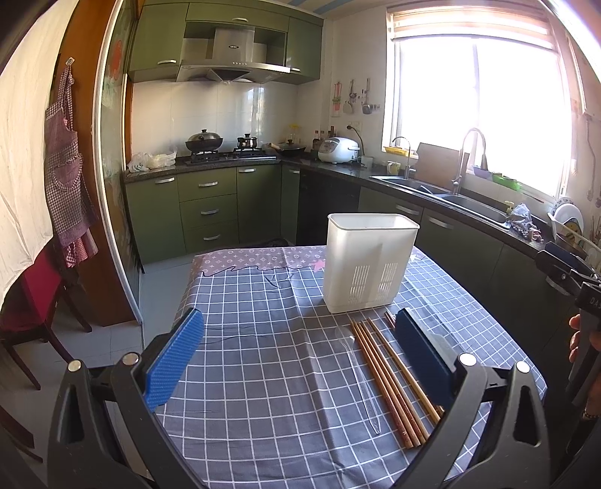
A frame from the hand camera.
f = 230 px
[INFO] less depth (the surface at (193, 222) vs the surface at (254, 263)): The surface at (254, 263).
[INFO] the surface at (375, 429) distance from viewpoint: 19 centimetres.
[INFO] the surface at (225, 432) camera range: 18 centimetres.
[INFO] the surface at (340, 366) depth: 28 centimetres.
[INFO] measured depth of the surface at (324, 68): 175 centimetres.
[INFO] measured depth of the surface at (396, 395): 23 centimetres.
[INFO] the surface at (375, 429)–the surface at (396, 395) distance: 5 centimetres.
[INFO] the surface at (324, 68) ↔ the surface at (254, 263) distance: 218 centimetres.
